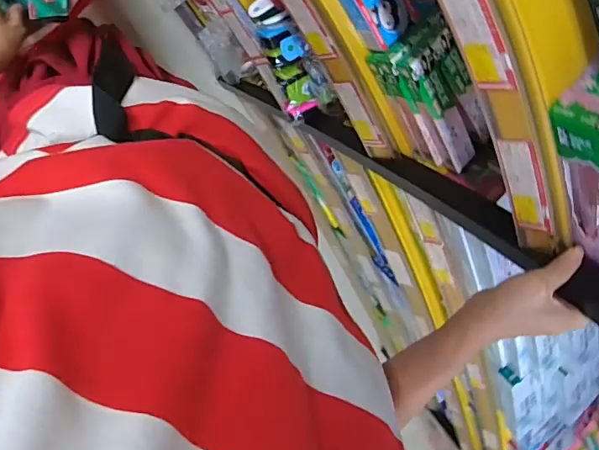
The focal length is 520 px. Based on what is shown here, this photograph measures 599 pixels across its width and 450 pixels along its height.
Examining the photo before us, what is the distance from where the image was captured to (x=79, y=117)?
33.2 centimetres

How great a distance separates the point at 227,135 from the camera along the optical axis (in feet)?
1.252

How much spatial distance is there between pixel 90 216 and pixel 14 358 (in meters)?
0.083

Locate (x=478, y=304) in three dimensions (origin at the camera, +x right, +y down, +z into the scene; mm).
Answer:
(157, 67, 420)

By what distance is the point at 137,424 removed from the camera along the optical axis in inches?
6.01

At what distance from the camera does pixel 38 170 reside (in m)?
0.245

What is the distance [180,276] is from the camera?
21.4cm

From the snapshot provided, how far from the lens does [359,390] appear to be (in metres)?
0.277

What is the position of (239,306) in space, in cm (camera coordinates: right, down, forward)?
(-2.6, 3.6, 23.2)

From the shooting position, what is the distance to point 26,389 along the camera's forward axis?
139 mm

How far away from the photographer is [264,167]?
15.75 inches

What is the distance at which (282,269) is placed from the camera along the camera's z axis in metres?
0.298

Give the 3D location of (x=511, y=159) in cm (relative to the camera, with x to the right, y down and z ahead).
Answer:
(17.5, -4.5, 38.8)
